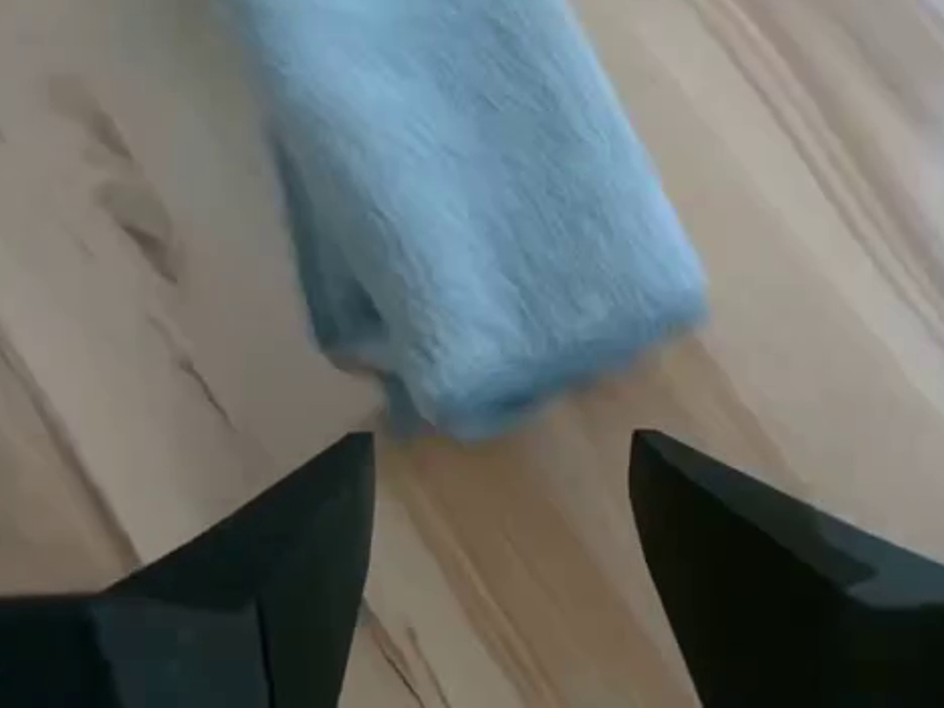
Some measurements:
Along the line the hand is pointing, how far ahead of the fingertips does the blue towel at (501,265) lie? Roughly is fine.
Looks like 3 cm.

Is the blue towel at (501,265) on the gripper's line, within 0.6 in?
no

